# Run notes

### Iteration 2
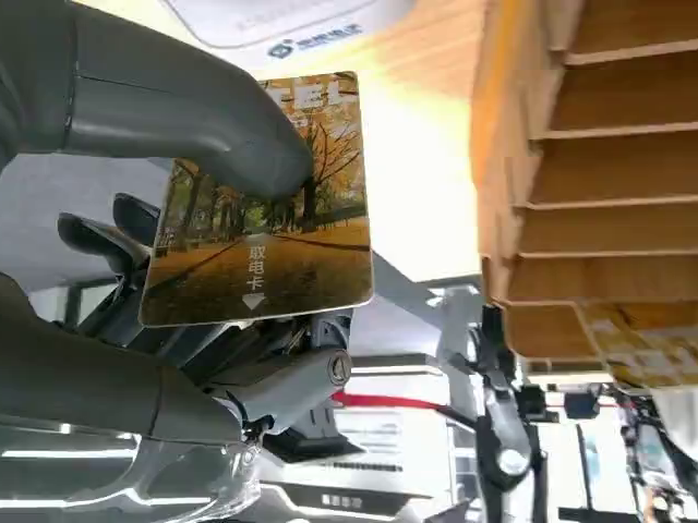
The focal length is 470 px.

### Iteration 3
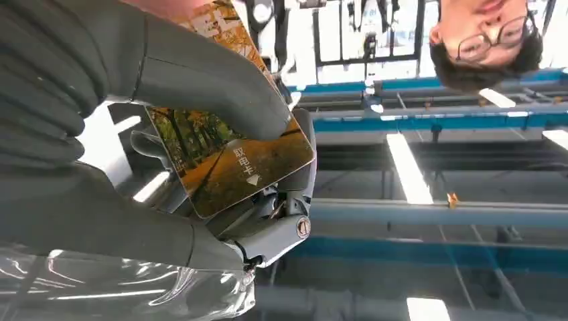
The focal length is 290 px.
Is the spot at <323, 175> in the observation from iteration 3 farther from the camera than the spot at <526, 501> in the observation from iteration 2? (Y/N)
Y.
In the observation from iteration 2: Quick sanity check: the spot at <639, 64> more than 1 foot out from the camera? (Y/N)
N.
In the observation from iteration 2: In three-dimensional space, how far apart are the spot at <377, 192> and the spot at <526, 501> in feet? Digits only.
5.5
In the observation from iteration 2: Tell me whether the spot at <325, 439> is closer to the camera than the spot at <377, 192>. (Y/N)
N.
